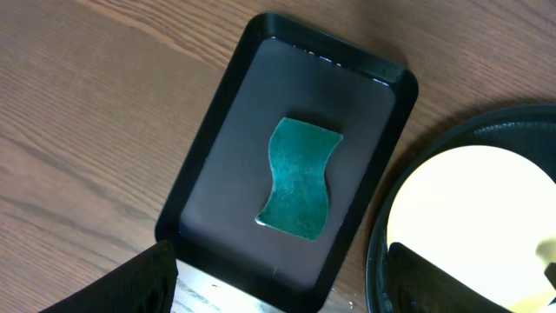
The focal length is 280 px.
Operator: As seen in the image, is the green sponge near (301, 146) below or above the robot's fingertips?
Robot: above
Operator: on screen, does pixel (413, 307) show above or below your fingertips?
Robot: below
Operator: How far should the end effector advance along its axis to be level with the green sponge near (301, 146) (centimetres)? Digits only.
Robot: 19.7
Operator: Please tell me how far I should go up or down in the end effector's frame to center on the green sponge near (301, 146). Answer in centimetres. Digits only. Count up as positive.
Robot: -4.7
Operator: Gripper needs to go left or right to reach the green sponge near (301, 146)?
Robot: right
